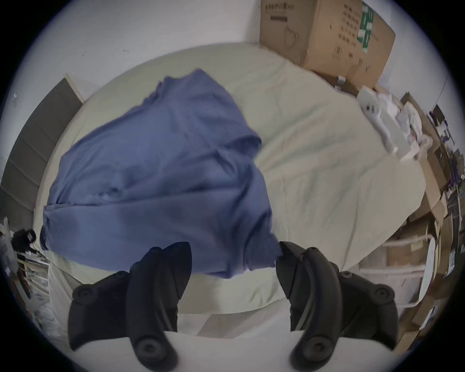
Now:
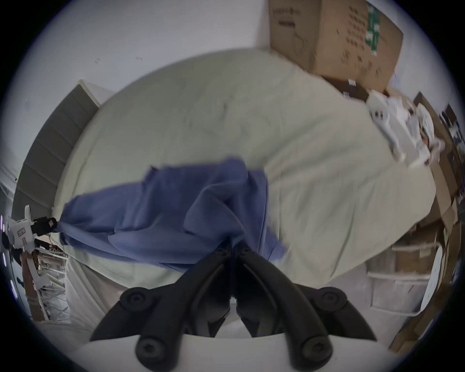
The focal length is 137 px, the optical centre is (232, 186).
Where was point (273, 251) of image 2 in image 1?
hidden
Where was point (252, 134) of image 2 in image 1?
[247, 118]
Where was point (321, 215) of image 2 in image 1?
[328, 203]
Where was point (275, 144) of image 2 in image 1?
[272, 129]
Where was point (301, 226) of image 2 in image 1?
[309, 215]
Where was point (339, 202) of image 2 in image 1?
[343, 189]
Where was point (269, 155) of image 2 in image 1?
[267, 140]
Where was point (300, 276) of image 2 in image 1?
hidden
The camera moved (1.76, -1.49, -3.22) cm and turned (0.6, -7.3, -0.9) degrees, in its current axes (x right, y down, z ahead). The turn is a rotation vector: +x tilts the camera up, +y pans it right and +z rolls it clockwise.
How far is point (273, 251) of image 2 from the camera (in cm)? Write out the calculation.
Match in image 1: hidden, so can't triangulate
Depth by eye ≈ 15.7 cm
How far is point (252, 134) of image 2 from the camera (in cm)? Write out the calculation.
Match in image 1: (247, 118)
Lens distortion: too large to triangulate
Depth by eye ≈ 24.5 cm
